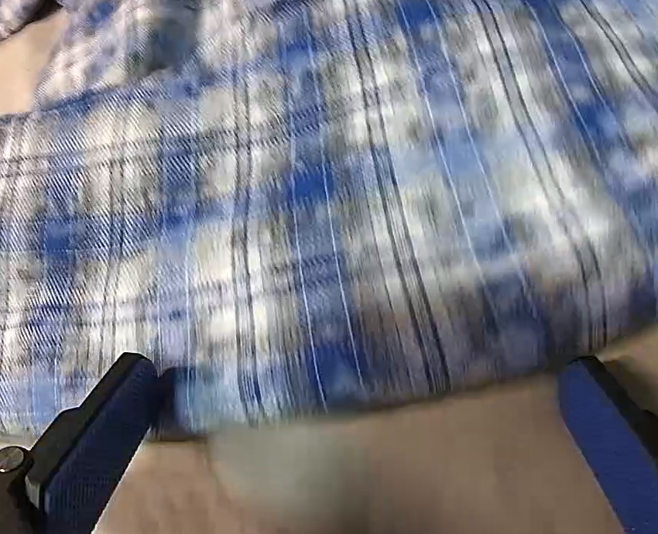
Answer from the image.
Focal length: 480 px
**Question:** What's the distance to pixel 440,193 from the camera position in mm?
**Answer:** 124 mm

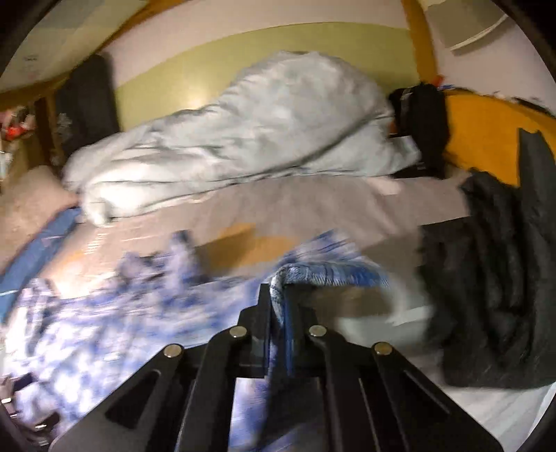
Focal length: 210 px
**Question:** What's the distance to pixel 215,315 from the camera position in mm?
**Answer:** 228 mm

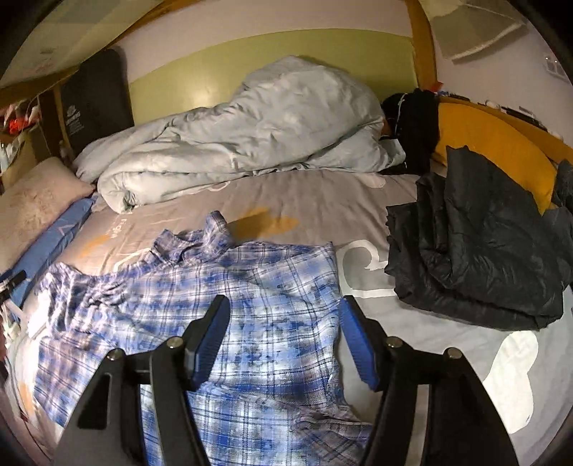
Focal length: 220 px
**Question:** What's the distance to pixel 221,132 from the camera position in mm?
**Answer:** 634 mm

